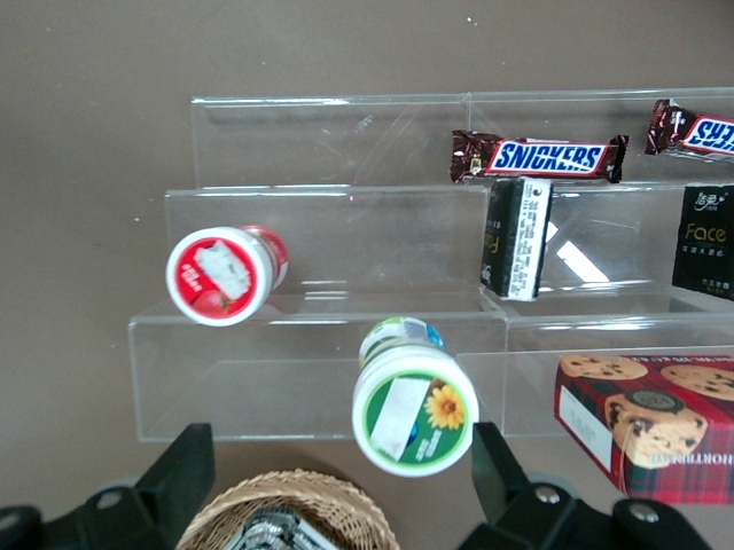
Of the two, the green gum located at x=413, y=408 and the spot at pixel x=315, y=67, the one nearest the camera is the green gum located at x=413, y=408.
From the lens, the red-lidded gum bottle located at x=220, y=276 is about 241mm away.
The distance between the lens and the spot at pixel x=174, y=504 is 111mm.
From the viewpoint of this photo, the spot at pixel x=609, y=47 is 389mm away.
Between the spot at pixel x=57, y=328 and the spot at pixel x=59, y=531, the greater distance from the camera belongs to the spot at pixel x=57, y=328.
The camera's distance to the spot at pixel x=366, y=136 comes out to 397mm.
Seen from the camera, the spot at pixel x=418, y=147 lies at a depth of 398mm.
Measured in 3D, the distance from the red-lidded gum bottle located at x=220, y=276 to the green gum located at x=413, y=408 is 126mm.
